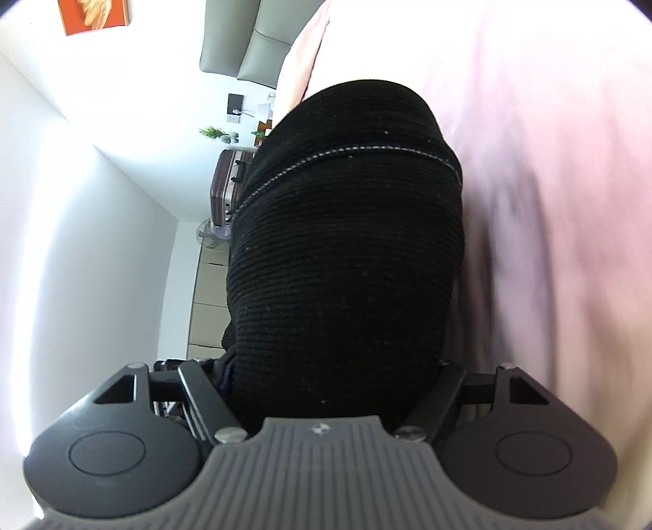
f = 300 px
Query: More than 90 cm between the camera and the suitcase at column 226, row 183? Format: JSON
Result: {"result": true}
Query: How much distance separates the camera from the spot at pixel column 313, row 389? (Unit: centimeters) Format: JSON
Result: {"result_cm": 8.3}
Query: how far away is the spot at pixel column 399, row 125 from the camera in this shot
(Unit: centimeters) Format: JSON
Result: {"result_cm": 9.3}
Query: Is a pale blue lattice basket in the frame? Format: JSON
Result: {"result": false}
